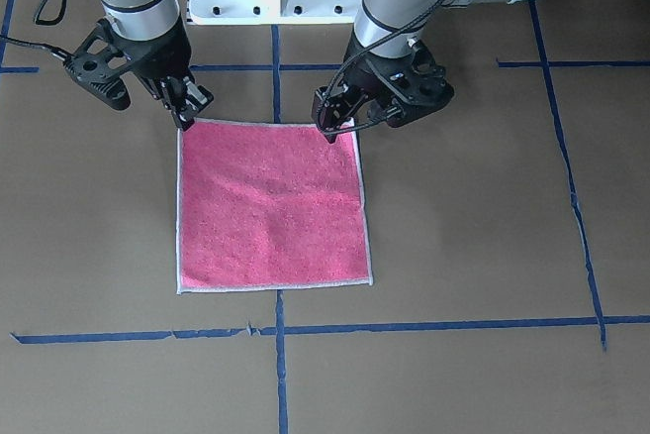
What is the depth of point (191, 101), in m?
0.817
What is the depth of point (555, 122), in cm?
97.7
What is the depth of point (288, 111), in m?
0.962
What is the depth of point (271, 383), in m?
0.811
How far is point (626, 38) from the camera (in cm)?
105.9
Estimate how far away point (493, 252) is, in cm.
89.0
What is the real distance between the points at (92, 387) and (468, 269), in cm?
48.5
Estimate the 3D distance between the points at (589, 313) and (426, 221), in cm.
23.6
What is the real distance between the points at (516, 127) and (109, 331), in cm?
61.7
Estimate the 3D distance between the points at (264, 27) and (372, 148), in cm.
25.8
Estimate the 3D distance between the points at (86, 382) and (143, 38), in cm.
39.8
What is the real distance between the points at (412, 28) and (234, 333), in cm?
40.7
